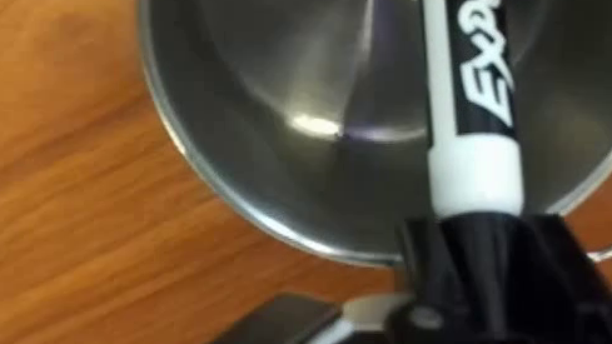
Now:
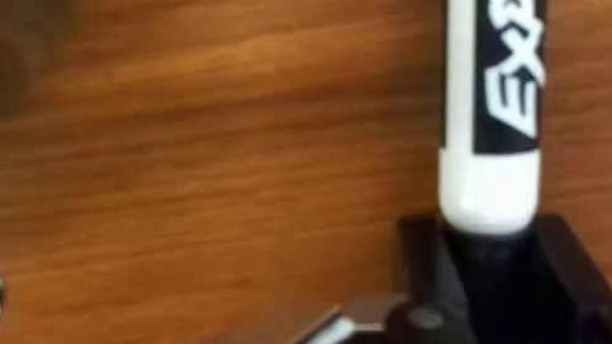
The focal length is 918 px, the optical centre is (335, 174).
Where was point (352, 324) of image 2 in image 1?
on the gripper
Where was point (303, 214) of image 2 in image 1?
out of view
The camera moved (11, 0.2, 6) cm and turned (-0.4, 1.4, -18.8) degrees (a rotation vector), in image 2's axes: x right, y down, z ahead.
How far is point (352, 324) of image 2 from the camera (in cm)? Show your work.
Match in image 1: it moves with the camera, so can't triangulate
Estimated depth ≈ 12.4 cm
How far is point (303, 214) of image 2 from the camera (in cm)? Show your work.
Match in image 1: out of view, so can't triangulate
Estimated depth ≈ 18.7 cm
